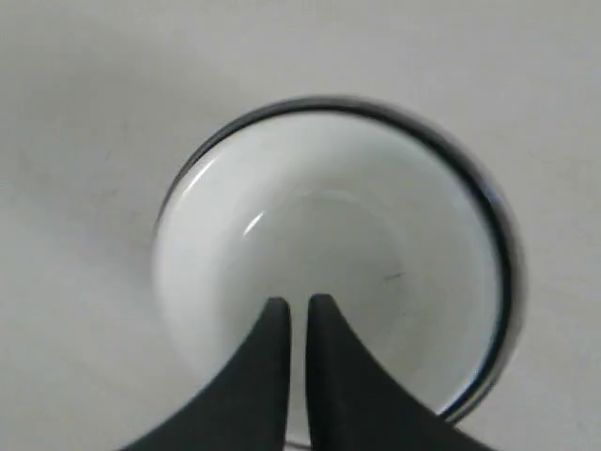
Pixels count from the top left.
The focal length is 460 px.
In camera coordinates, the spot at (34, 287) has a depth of 28.1 cm.
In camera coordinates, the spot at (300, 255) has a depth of 25.5 cm.
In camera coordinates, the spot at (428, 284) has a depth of 22.8 cm.
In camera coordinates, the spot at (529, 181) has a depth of 24.3 cm.
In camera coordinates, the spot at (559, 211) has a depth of 23.7 cm.
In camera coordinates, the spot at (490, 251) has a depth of 17.4 cm.
